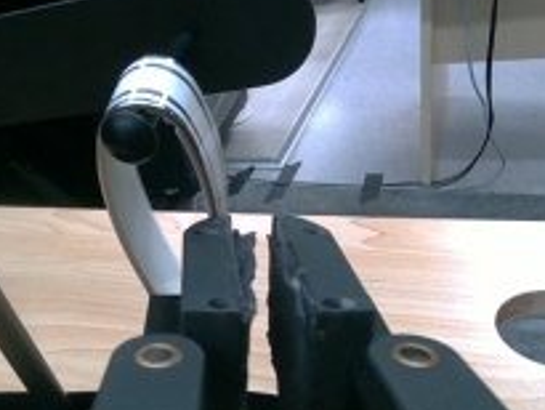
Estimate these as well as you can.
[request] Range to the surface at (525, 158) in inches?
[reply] 62.8
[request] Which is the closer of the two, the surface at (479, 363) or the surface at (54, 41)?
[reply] surface at (54, 41)
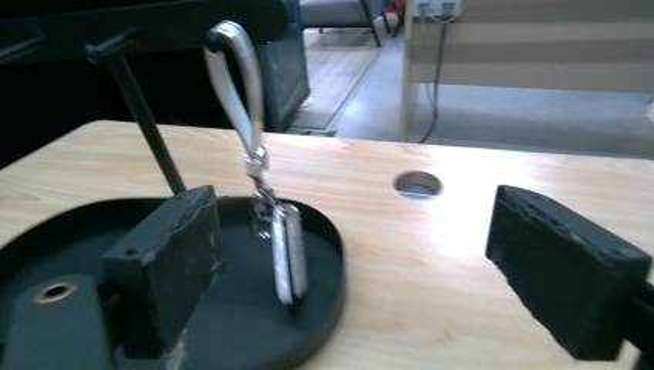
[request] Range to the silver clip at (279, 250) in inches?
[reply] 9.0
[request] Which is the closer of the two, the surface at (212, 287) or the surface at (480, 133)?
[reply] surface at (212, 287)
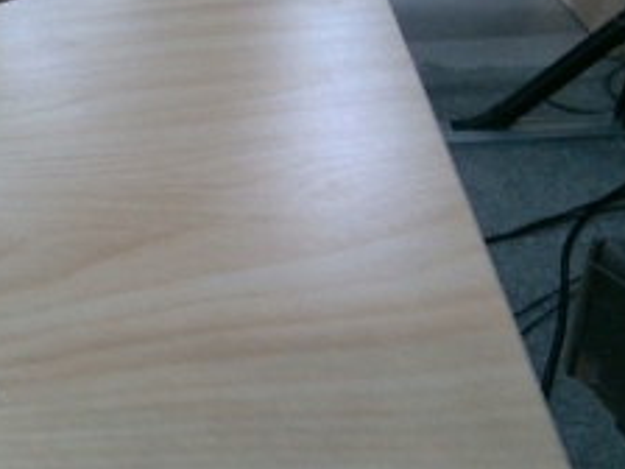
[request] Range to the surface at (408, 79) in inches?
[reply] 10.7
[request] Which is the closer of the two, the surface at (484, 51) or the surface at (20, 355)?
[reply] surface at (20, 355)
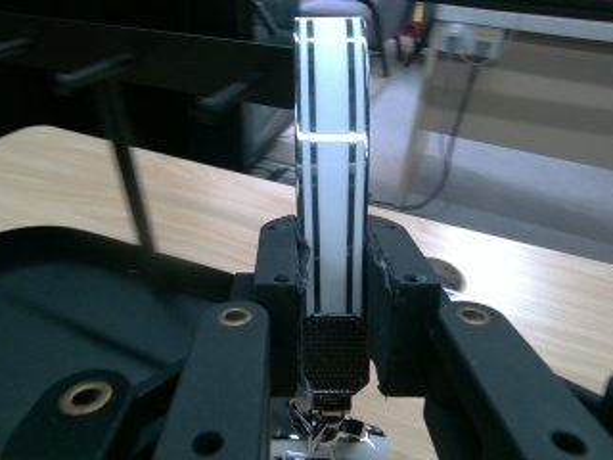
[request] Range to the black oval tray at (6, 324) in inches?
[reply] 11.1
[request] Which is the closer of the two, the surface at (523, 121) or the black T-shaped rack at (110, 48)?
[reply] black T-shaped rack at (110, 48)
